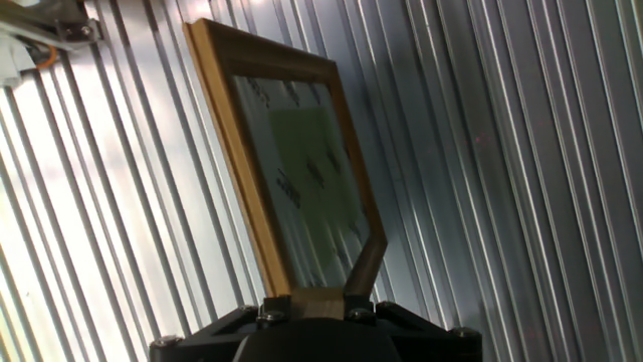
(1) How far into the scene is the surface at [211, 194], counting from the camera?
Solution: 604 mm
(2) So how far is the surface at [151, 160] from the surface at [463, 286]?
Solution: 458 mm
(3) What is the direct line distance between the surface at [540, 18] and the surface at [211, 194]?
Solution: 495 mm
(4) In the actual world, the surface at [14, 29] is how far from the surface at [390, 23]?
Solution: 427 mm
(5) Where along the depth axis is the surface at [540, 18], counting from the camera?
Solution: 606 mm
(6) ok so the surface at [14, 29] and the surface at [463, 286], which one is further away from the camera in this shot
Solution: the surface at [463, 286]
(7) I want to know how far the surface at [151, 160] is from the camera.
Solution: 595 mm
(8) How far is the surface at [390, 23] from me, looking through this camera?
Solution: 599 mm
